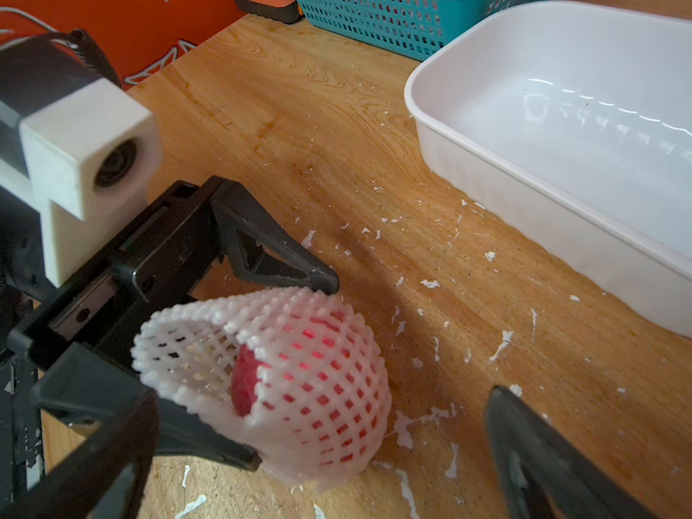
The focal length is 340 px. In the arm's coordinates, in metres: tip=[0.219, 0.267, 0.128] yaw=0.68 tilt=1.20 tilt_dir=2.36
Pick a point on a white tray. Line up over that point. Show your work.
White tray: at (625, 129)
Spot straight below the gripper: (358, 440)
Gap right in the image ~ 0.212 m
Gap up in the image ~ 0.197 m
Image right, in the arm's axes = (cos(yaw), sin(yaw)) = (cos(0.68), sin(0.68)) = (0.778, 0.629)
Image up, in the arm's axes = (-sin(yaw), cos(yaw)) = (-0.629, 0.778)
Move = gap right * image right + gap up * image up = 0.212 * (0.778, 0.629) + 0.197 * (-0.629, 0.778) = (0.041, 0.287) m
New position = tip + move = (0.219, 0.267) + (0.041, 0.287) = (0.260, 0.554) m
Distance to move = sqrt(0.041**2 + 0.287**2) = 0.290 m
Lined up already (within 0.02 m)? 0.290 >= 0.02, so no
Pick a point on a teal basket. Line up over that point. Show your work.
Teal basket: at (402, 8)
Spot straight below the gripper: (358, 440)
Gap right in the image ~ 0.066 m
Gap up in the image ~ 0.349 m
Image right, in the arm's axes = (cos(yaw), sin(yaw)) = (cos(0.68), sin(0.68)) = (0.778, 0.629)
Image up, in the arm's axes = (-sin(yaw), cos(yaw)) = (-0.629, 0.778)
Move = gap right * image right + gap up * image up = 0.066 * (0.778, 0.629) + 0.349 * (-0.629, 0.778) = (-0.168, 0.313) m
New position = tip + move = (0.219, 0.267) + (-0.168, 0.313) = (0.051, 0.580) m
Distance to move = sqrt((-0.168)**2 + 0.313**2) = 0.355 m
Lined up already (within 0.02 m)? 0.355 >= 0.02, so no
